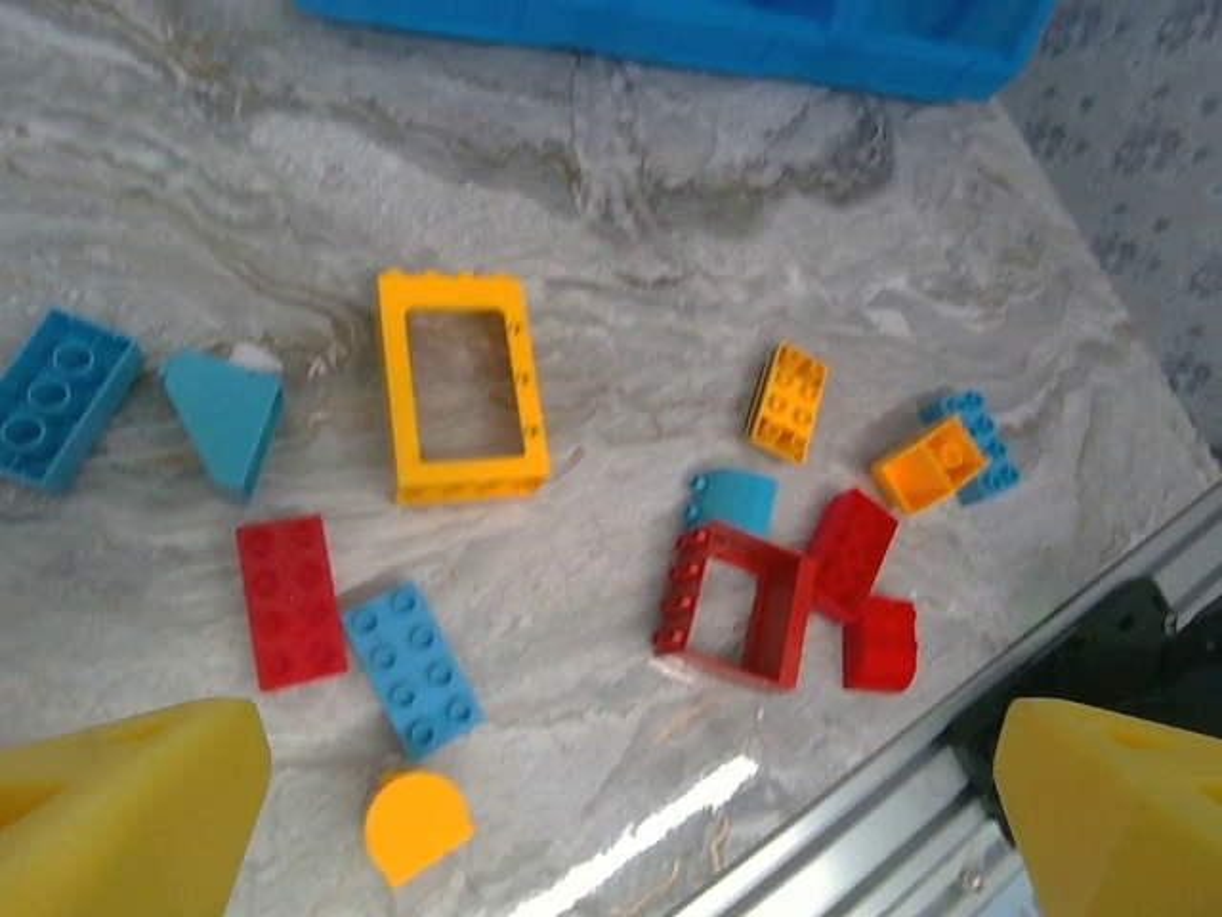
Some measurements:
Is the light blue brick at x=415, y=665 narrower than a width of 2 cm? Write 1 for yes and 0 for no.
0

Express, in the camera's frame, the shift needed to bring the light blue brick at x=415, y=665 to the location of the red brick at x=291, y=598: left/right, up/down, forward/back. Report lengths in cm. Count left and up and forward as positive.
4.5, 2.8, -0.8

